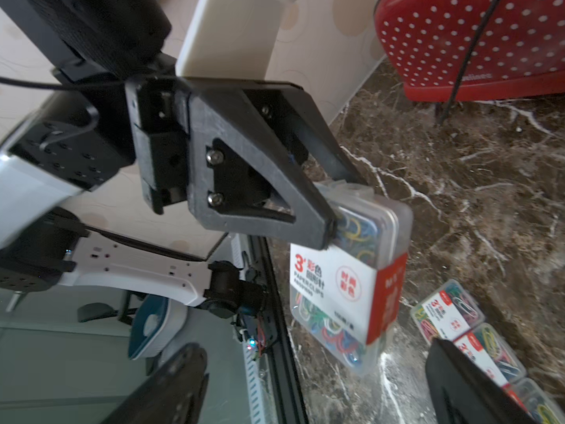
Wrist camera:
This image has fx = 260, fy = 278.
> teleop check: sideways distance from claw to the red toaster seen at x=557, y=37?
24.8 cm to the right
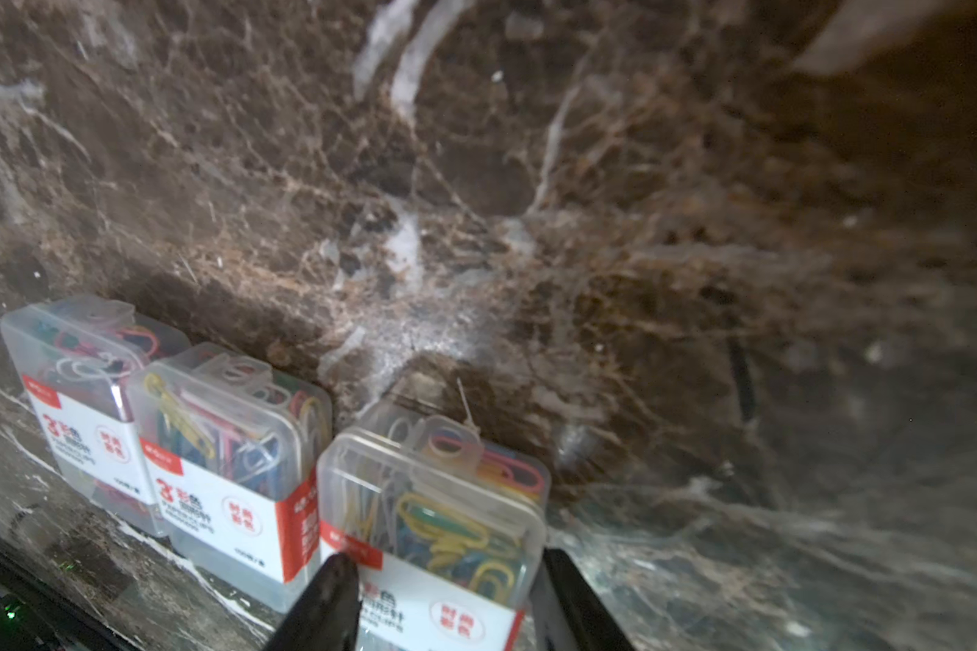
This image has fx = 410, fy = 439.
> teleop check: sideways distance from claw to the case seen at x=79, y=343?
10.9 cm to the left
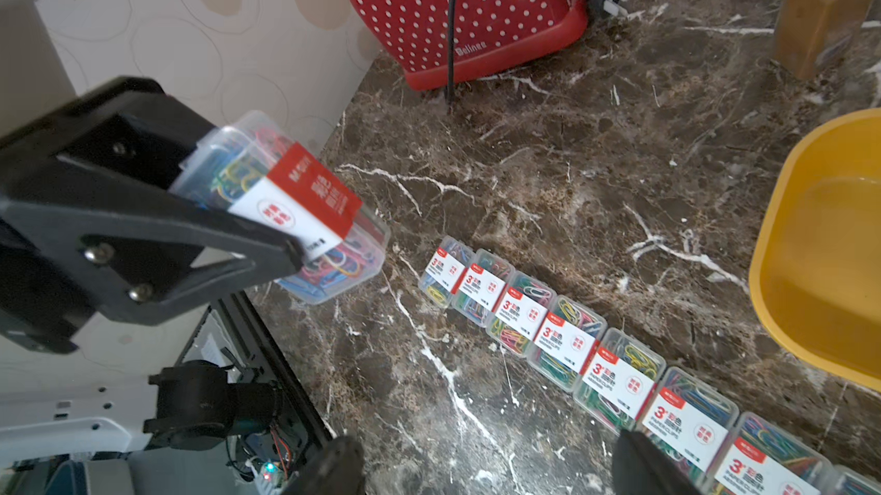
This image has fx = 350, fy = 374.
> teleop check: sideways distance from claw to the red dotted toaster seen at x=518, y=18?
3.2 cm to the right
